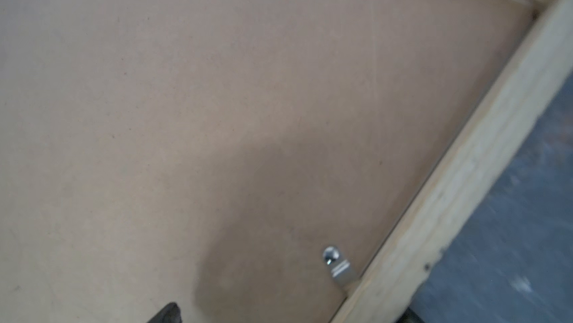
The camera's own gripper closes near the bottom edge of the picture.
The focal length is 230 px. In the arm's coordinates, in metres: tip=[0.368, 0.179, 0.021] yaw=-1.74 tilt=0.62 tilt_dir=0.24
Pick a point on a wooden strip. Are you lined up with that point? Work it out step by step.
Wooden strip: pixel (497, 128)
Where the gripper would land if lowered vertically: (287, 304)
Gap right in the picture ~ 0.081 m
Gap up in the picture ~ 0.069 m
Picture right, in the arm's axes = (cos(yaw), sin(yaw)) = (cos(-1.74), sin(-1.74)) = (-0.168, -0.986)
Picture up, in the arm's axes = (-sin(yaw), cos(yaw)) = (0.986, -0.168)
Move = gap right * picture right + gap up * picture up = 0.081 * (-0.168, -0.986) + 0.069 * (0.986, -0.168) = (0.054, -0.091) m
Target = tip + move = (0.368, 0.179) + (0.054, -0.091) = (0.422, 0.088) m
Length of the move = sqrt(0.054**2 + (-0.091)**2) = 0.106 m
Lined up (within 0.02 m)? 0.106 >= 0.02, so no
